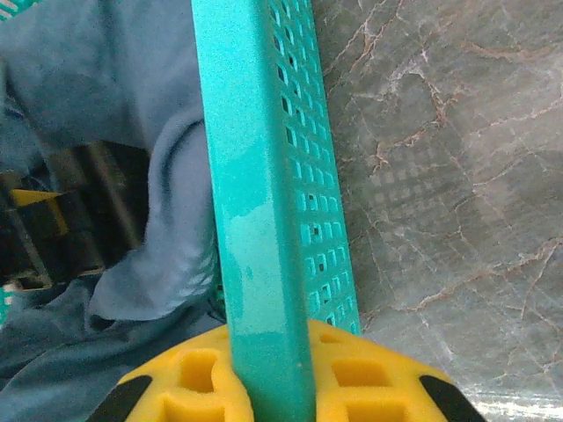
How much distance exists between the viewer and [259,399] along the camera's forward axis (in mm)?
63

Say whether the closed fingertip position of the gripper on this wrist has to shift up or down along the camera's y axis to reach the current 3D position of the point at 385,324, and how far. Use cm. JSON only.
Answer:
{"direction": "down", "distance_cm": 2.0}

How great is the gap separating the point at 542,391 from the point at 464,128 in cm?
10.5

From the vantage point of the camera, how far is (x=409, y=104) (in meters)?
0.15

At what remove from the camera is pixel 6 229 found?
0.16 metres

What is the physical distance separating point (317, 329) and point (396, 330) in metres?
0.09

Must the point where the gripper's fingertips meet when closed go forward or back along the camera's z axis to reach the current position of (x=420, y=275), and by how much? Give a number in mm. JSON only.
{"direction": "forward", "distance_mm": 59}

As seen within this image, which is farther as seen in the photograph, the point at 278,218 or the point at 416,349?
the point at 416,349

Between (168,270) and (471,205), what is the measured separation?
138 mm

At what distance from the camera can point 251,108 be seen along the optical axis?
0.06 meters

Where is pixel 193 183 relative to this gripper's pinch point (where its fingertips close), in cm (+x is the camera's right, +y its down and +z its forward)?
(-4.1, -4.6, 6.0)

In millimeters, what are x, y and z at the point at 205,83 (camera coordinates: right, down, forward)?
(-16, -24, 67)

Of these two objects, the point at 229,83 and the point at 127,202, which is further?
the point at 127,202

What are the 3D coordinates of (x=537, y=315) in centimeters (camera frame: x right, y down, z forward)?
(9.5, 4.0, 12.8)

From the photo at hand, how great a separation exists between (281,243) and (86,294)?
23.1 cm

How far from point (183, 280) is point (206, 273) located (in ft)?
0.04

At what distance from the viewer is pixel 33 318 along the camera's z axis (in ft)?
0.82

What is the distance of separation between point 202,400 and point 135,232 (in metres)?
0.14

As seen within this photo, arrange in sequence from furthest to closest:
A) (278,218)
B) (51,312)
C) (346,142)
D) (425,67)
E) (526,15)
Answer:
(51,312)
(346,142)
(425,67)
(526,15)
(278,218)

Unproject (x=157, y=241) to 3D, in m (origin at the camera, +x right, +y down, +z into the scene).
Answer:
(-0.063, 0.016, 0.169)

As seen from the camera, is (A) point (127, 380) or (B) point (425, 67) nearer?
(A) point (127, 380)

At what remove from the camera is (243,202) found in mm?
64

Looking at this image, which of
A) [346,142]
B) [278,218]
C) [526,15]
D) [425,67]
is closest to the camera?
[278,218]

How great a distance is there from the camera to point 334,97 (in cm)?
17.1

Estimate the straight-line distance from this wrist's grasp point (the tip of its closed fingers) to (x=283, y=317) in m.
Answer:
0.04

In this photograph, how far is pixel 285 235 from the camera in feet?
0.20

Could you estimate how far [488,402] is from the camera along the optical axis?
0.14 meters
